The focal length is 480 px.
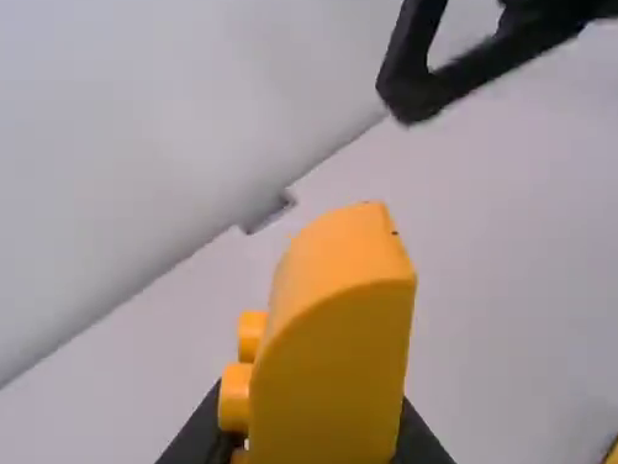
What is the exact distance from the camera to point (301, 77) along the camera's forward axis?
506 millimetres

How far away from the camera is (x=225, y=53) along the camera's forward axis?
44.7cm

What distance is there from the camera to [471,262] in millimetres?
403

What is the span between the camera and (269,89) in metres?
0.49

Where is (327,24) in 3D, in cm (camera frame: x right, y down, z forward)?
(1.9, -21.5, 49.3)

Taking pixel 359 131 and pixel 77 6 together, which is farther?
pixel 359 131

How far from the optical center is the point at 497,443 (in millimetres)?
306

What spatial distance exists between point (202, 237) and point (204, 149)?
0.334ft

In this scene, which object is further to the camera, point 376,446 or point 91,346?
point 91,346

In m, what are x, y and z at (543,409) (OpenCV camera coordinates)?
(0.151, 0.114, 0.312)

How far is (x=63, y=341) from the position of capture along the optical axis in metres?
0.49

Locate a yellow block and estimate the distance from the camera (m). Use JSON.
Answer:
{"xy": [328, 380], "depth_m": 0.059}

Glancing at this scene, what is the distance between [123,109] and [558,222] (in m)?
0.39

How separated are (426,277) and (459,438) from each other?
0.13 meters

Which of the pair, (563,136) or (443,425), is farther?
(563,136)

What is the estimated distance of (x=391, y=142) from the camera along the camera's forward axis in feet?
1.77

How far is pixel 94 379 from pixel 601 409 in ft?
1.30

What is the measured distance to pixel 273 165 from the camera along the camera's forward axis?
21.28 inches
